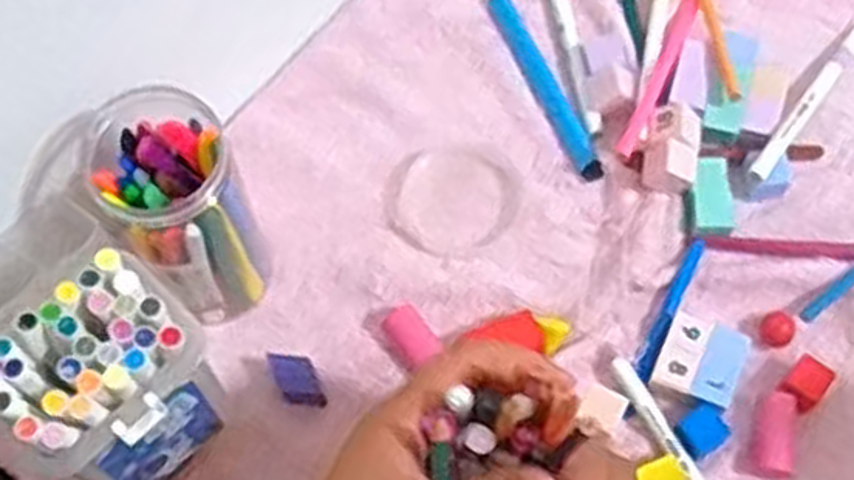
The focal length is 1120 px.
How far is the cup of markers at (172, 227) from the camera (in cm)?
52.6
